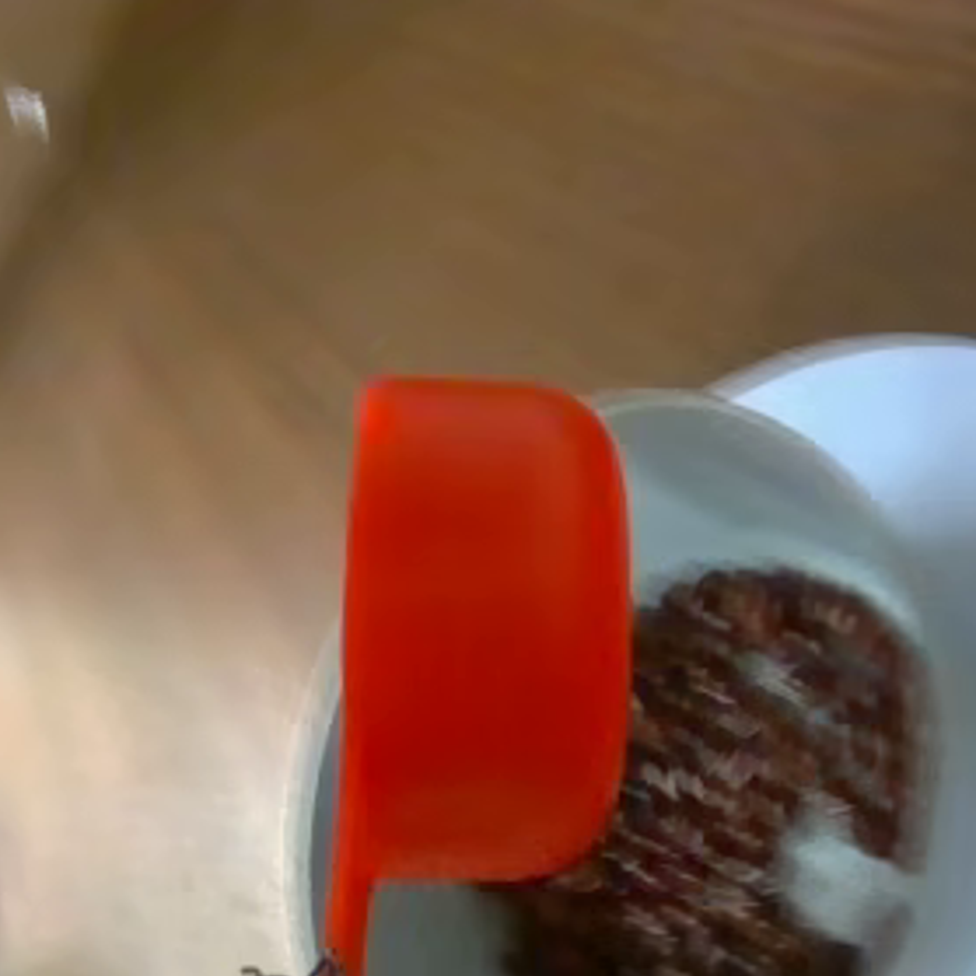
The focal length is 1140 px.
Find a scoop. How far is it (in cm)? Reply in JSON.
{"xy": [488, 571], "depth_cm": 9.9}
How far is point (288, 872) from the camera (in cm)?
36.0
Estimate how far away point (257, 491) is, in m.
0.445
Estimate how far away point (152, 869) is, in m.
0.426
